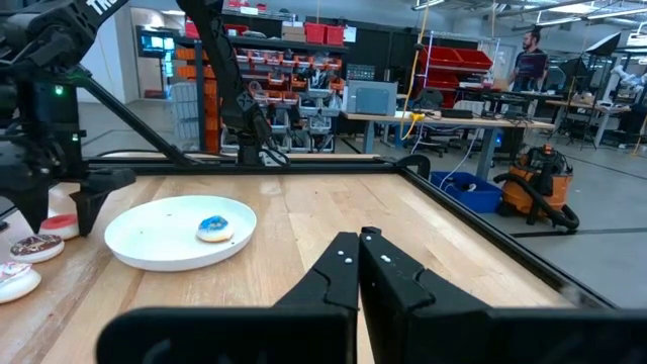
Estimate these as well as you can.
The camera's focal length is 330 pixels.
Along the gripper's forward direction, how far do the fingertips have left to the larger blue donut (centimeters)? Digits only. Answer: 31
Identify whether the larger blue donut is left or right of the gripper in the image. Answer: left
